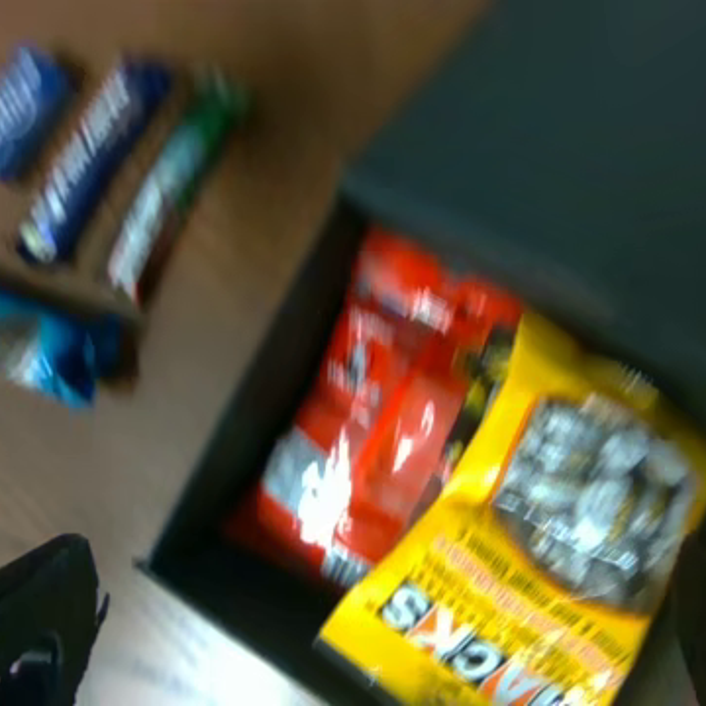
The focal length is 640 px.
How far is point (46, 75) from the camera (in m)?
0.371
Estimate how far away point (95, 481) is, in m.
0.360
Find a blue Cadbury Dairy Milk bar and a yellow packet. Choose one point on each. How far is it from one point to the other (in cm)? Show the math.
Blue Cadbury Dairy Milk bar: pixel (136, 87), depth ~ 36.0 cm
Yellow packet: pixel (493, 616), depth ~ 24.3 cm
Difference across the image ~ 31.0 cm
Depth difference = 36.0 - 24.3 = 11.7 cm
Straight-line distance = sqrt(difference across the image**2 + depth difference**2) = sqrt(31.0**2 + 11.7**2) = 33.1 cm
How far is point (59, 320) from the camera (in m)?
0.339
